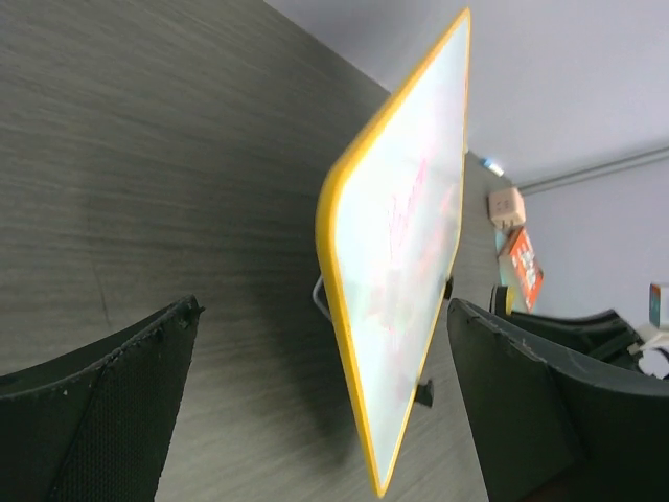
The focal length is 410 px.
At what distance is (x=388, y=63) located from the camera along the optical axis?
19.56 inches

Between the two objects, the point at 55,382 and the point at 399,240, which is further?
the point at 399,240

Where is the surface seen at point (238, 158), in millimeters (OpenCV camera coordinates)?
(-74, -73, 316)

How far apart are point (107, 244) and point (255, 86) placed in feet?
0.628

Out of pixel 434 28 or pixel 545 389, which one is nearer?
pixel 545 389

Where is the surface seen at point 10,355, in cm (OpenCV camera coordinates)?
(-14.6, 4.6, 18.2)

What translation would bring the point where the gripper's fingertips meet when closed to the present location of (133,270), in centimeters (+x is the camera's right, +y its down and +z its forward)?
(-11.3, -0.8, 8.5)

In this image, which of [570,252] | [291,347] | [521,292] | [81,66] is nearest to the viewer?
[81,66]

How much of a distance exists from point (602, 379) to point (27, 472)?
0.323 feet

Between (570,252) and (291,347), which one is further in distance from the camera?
(570,252)

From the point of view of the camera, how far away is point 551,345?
9.9 centimetres

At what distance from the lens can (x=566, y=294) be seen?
972 mm

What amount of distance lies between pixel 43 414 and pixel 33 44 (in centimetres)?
23.1

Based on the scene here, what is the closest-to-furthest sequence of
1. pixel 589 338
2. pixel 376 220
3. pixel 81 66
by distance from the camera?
pixel 376 220, pixel 81 66, pixel 589 338

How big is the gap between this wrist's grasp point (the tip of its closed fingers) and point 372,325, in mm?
79

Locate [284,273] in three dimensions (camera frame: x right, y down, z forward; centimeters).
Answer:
(-4.1, 1.6, 33.1)

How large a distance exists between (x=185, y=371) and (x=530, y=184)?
1051mm

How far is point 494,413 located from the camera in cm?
10.9

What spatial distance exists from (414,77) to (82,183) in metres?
0.196

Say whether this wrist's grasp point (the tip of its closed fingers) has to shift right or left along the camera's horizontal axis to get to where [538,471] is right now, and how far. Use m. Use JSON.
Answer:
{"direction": "right", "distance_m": 0.047}

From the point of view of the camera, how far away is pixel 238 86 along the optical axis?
331 millimetres

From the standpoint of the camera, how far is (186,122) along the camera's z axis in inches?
11.16

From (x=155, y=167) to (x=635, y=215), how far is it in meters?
1.009

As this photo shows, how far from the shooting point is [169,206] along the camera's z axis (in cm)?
26.0

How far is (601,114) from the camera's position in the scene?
67.9 cm

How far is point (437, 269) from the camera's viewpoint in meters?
0.415

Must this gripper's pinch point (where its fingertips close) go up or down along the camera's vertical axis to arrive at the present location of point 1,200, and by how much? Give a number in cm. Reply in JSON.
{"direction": "up", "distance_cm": 4.3}
